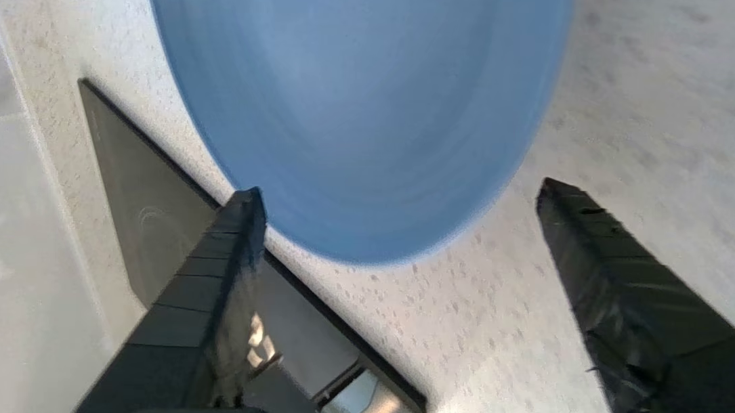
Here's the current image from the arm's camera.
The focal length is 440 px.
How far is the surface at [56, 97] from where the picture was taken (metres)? 0.482 metres
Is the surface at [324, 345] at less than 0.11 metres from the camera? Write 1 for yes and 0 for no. 0
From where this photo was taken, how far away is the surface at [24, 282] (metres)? 0.562 metres
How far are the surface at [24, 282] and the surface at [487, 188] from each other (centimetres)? 65.1 centimetres
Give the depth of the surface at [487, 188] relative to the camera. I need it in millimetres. 140 millimetres
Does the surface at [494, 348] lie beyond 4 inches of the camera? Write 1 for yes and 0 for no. 1
